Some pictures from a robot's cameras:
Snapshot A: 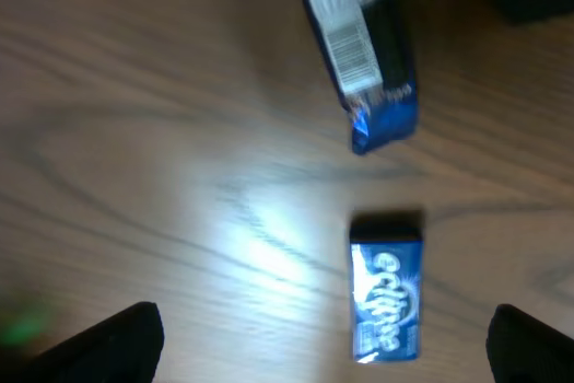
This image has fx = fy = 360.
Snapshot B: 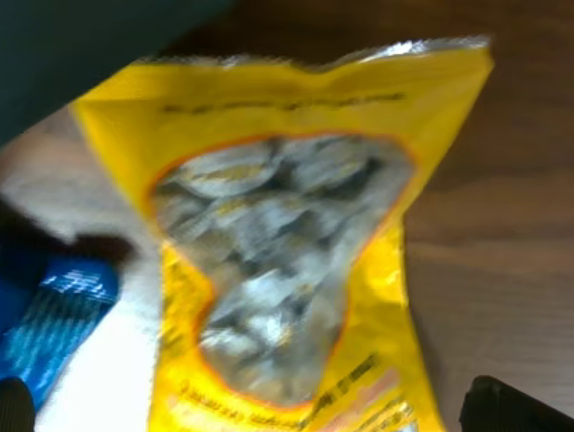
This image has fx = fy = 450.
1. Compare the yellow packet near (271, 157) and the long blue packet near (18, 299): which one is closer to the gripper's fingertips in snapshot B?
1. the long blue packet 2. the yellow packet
2. the yellow packet
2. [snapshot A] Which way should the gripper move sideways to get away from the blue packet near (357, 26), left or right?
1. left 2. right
1. left
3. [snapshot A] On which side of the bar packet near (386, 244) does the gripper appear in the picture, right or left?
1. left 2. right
1. left
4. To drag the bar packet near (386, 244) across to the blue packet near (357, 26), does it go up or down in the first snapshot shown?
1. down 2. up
2. up
